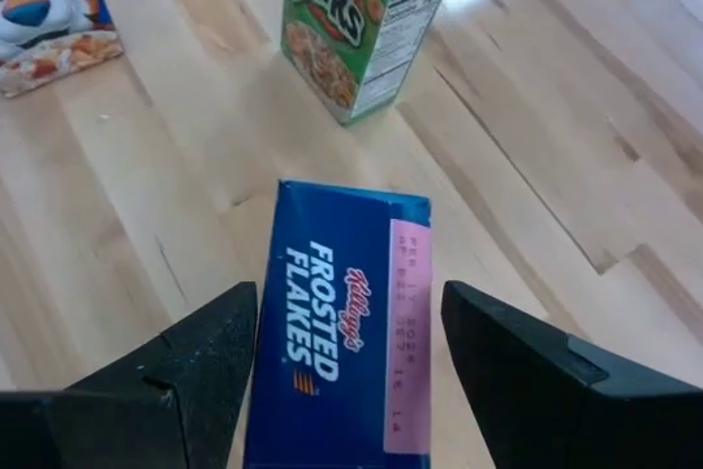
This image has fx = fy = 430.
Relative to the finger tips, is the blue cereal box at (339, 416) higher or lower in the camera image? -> lower
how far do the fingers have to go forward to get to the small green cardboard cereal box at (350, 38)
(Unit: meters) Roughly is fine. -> 0.13 m
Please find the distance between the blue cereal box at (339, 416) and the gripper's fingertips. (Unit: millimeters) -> 28 mm
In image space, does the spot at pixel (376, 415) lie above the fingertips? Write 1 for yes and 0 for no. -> 0
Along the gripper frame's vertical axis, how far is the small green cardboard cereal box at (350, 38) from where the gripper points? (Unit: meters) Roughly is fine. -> up: 0.07 m
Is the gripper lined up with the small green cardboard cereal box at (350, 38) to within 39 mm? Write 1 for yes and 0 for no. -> 0
